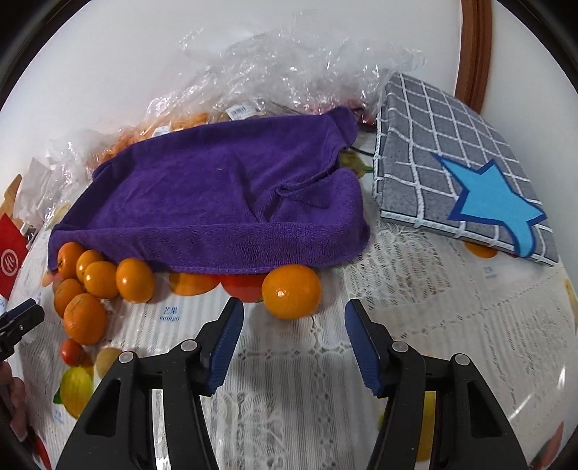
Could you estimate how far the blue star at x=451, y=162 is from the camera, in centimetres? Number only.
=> 19.2
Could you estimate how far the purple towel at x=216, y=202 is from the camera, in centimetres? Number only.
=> 19.5
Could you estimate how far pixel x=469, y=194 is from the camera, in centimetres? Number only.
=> 16.0
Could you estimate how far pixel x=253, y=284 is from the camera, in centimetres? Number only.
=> 14.3
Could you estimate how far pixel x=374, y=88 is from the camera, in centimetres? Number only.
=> 22.2
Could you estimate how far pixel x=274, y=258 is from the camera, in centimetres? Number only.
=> 13.2
